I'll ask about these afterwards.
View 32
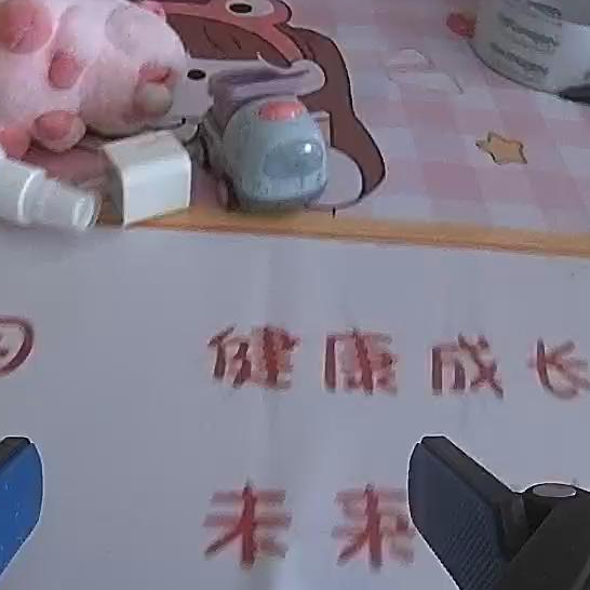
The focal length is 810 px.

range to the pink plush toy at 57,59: 30.0 cm
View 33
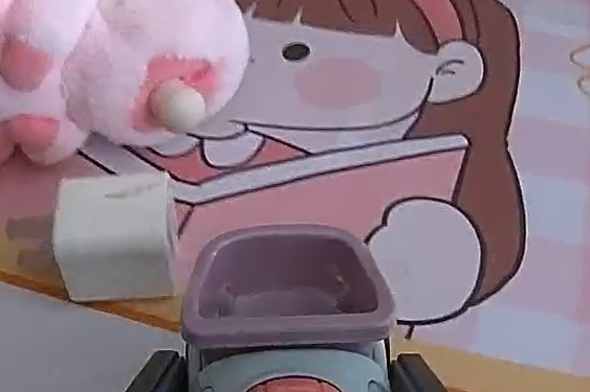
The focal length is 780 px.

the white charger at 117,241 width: 3.0 cm
